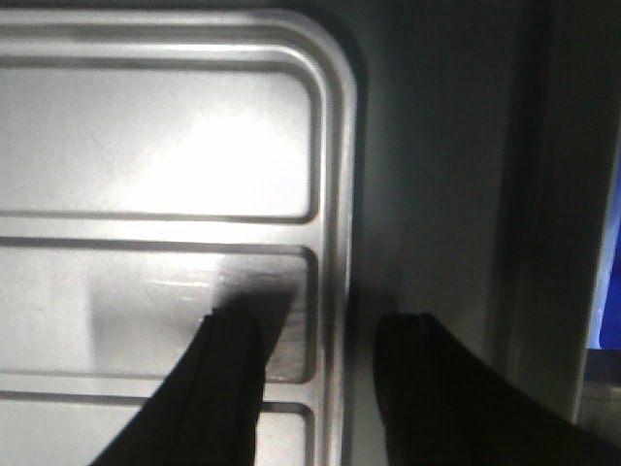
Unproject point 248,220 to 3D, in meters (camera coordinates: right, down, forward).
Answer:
(-0.015, 0.001, 0.119)

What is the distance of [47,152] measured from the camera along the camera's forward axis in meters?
0.116

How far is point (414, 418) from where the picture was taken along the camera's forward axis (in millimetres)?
78

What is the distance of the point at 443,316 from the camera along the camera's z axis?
13.0 cm

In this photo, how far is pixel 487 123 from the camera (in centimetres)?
11.8

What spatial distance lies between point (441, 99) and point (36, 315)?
11.8cm

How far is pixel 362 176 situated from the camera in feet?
0.397

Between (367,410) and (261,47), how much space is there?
3.92 inches

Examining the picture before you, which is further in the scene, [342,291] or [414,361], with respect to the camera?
[342,291]

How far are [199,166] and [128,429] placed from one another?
2.40 inches

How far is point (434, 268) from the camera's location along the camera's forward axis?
5.02 inches

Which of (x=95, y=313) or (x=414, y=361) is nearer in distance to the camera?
(x=414, y=361)

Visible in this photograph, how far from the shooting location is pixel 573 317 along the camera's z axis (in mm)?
123

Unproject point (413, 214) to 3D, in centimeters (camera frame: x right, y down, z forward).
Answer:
(2.7, -0.1, 12.4)

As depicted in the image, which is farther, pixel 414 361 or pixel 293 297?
pixel 293 297

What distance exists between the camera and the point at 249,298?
124 mm

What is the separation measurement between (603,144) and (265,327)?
93mm

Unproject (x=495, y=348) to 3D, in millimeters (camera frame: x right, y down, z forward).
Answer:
(50, 35, 130)

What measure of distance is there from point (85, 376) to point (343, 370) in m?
0.070

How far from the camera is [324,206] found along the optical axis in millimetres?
118

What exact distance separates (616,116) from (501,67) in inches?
1.09
